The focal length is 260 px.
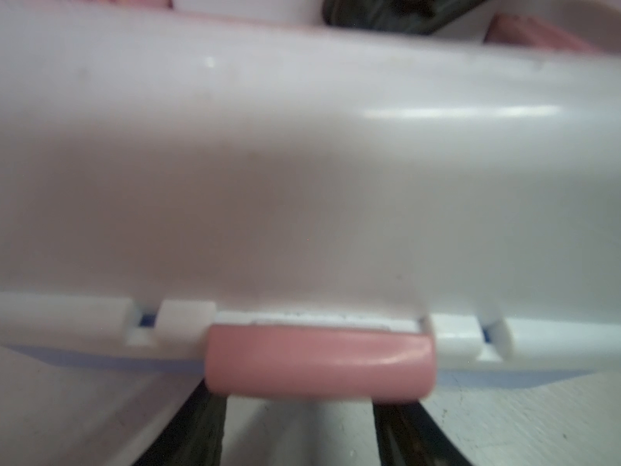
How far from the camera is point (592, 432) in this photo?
0.127 meters

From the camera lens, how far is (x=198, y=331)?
0.208 feet

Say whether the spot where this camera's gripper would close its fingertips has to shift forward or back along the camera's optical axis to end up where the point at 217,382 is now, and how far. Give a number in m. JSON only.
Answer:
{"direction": "back", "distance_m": 0.036}

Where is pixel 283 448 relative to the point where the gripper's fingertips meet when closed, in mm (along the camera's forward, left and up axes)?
(15, 6, -35)

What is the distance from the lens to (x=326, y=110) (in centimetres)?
4.4

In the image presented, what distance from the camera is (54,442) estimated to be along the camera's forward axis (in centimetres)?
10.2

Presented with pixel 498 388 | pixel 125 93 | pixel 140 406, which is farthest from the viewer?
pixel 498 388

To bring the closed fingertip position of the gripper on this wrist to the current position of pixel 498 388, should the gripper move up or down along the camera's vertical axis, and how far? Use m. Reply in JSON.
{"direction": "down", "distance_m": 0.022}

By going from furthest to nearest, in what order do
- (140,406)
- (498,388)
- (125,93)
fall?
(498,388)
(140,406)
(125,93)

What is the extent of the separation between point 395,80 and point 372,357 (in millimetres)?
54

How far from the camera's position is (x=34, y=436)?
0.336ft

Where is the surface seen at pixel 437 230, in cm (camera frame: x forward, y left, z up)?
(5.1, -2.4, 0.0)

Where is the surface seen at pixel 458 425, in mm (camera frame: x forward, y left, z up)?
(123, -67, -81)

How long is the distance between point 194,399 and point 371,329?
5.3 centimetres

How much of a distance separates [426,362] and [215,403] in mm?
61

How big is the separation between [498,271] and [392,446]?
6.0 cm

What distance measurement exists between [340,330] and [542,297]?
1.87 inches

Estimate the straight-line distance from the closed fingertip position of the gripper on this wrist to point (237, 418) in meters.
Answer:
0.042

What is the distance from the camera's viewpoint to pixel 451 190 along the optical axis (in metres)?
0.048

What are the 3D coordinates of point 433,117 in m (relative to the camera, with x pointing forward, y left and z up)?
(0.045, -0.021, 0.018)

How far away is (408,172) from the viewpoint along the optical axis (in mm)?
46

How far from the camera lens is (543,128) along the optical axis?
4.5 cm

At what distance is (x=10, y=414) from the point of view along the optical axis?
0.105 metres

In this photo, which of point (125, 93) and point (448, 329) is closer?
point (125, 93)

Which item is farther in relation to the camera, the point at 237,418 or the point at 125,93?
the point at 237,418

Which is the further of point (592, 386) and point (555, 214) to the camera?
point (592, 386)

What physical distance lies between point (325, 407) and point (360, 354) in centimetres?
7.6
